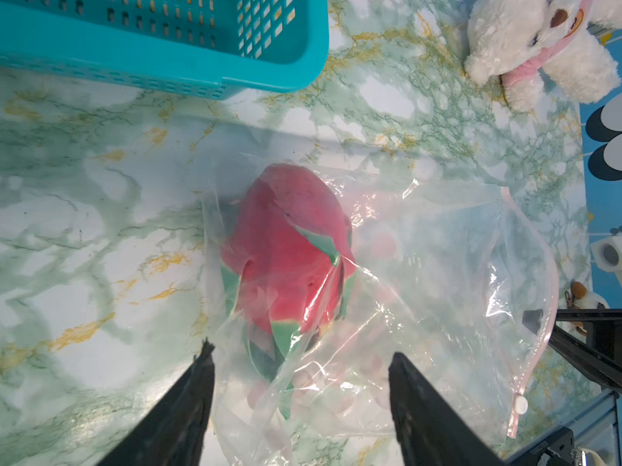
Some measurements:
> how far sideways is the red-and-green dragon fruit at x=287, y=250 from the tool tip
I'd say 0.6 cm left.
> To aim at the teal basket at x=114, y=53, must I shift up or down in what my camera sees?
Up, in its own frame.
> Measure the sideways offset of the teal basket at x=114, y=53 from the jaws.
About 7.7 cm left.
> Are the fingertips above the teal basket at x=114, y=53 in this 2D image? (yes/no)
No.
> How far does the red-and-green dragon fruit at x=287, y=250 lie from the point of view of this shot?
Around 16.4 cm.
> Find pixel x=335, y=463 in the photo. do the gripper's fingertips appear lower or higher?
In the photo, the gripper's fingertips appear higher than pixel x=335, y=463.
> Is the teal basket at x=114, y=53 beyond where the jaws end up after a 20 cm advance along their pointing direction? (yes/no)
no
